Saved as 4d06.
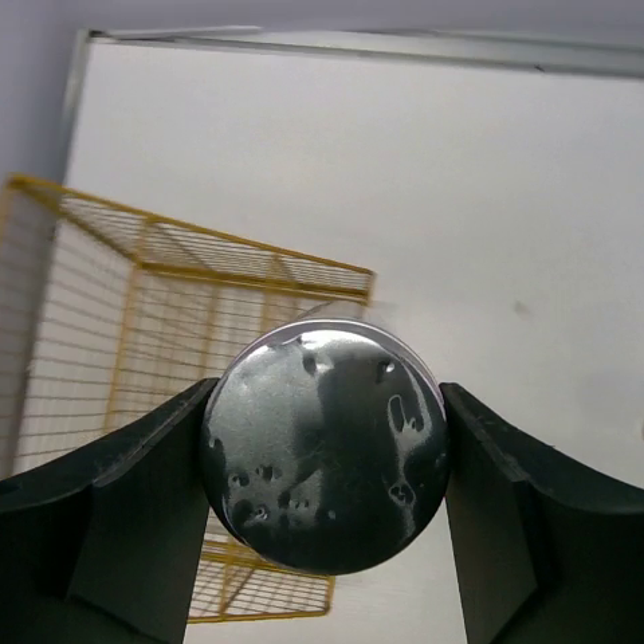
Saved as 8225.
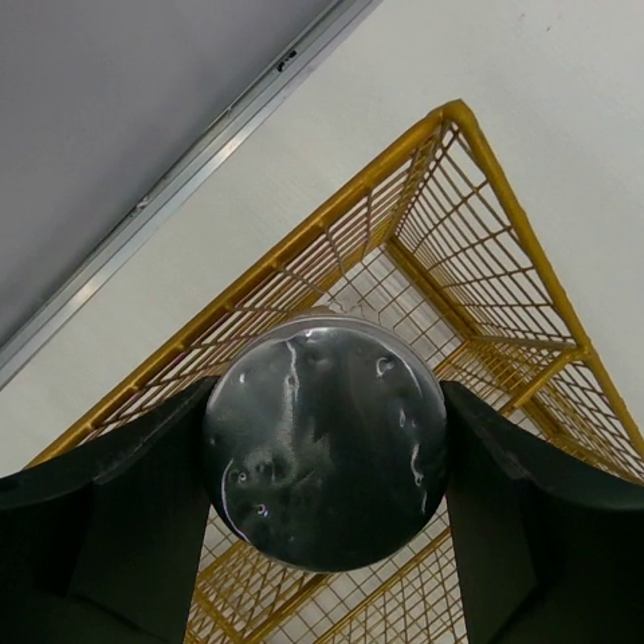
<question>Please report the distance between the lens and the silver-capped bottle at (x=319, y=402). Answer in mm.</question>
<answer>around 113 mm</answer>
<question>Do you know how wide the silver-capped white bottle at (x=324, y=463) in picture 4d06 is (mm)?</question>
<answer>around 55 mm</answer>
